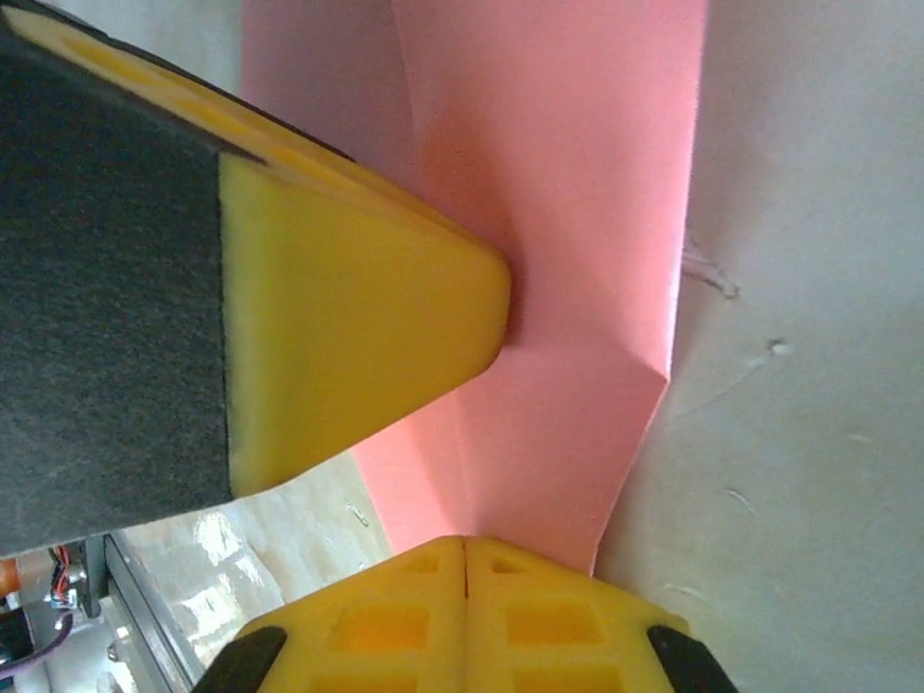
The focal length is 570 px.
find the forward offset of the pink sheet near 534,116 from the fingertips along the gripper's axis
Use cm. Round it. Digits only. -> 1
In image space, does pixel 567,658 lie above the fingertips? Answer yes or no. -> No
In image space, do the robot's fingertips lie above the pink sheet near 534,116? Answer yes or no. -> No
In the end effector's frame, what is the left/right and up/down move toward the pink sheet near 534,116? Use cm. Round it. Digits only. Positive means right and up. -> (1, 7)
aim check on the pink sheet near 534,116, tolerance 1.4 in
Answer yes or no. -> No
